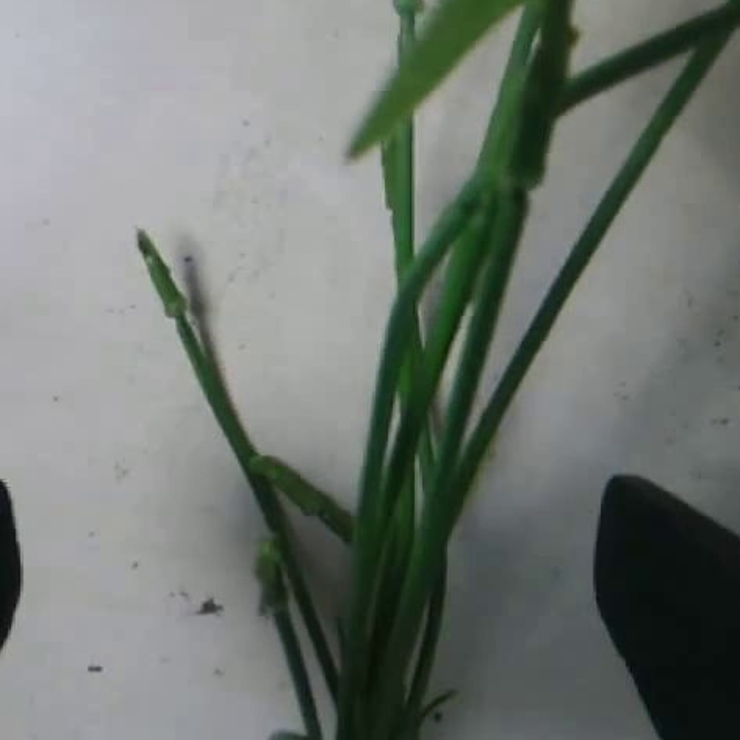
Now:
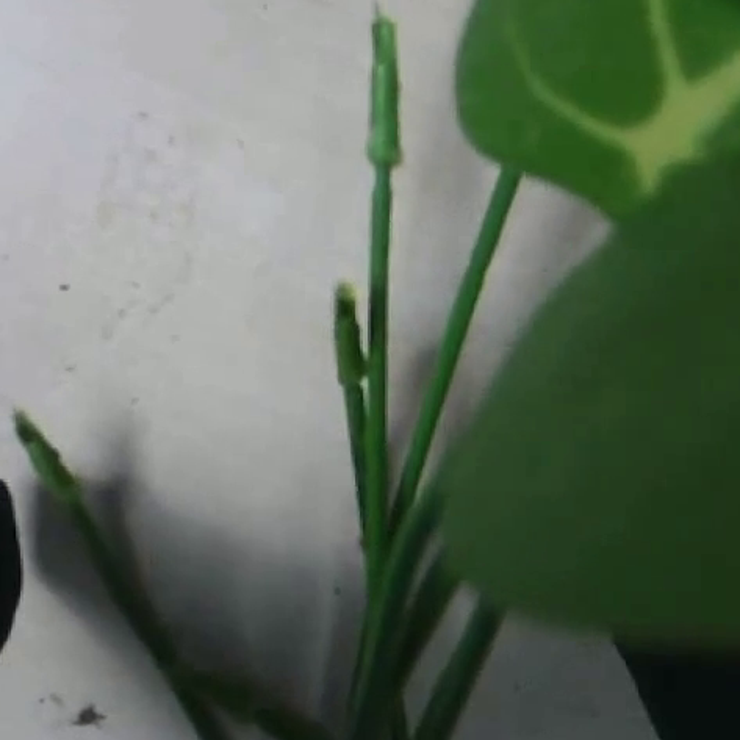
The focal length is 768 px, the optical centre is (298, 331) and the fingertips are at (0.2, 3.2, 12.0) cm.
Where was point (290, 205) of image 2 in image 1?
[358, 184]
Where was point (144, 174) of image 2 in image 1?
[248, 168]
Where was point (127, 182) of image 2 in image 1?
[235, 175]
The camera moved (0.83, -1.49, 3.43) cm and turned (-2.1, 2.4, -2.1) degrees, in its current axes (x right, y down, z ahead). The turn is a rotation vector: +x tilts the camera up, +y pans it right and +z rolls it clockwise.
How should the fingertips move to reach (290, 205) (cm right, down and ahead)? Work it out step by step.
In image 1: (358, 184)
Lens distortion: small
Without the rotation = (358, 184) rotated by (2.1, -2.4, 2.1) degrees = (332, 157)
Parallax in y = 157 - 205 = -48 px
Pixels from centre = 157 - 331 = -174 px
Depth = (focal length · move down - pixels from centre · move ahead) / parallax = (768 · (-1.49) - (-174) · 3.43) / (-48) = (-1144.32 - (-596.82)) / (-48) = -547.5 / (-48) = 11.4 cm
Right of the camera = (x - centre x) · depth / focal length = (290 - 298) · 11.4 / 768 = -0.1 cm
Down from the camera = (y - centre y) · depth / focal length = (205 - 331) · 11.4 / 768 = -1.9 cm
Offset = (right, down, depth) - fingertips = (-0.1, -1.9, 11.4) - (0.2, 3.2, 12.0) = (-0.3, -5.1, -0.6) cm
If I closed now, would that point be between the fingertips? no
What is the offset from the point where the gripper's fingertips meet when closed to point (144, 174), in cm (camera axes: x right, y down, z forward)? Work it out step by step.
In image 1: (248, 168)
Lens distortion: small
Without the rotation = (248, 168) rotated by (2.1, -2.4, 2.1) degrees = (222, 135)
Parallax in x = 222 - 144 = 78 px
Pixels from centre = 222 - 298 = -76 px
Depth = (focal length · move right - pixels from centre · move ahead) / parallax = (768 · 0.83 - (-76) · 3.43) / 78 = (637.44 - (-260.68)) / 78 = 898.12 / 78 = 11.5 cm
Right of the camera = (x - centre x) · depth / focal length = (144 - 298) · 11.5 / 768 = -2.3 cm
Down from the camera = (y - centre y) · depth / focal length = (174 - 331) · 11.5 / 768 = -2.4 cm
Offset = (right, down, depth) - fingertips = (-2.3, -2.4, 11.5) - (0.2, 3.2, 12.0) = (-2.5, -5.6, -0.5) cm
If I closed now, would that point be between the fingertips? no
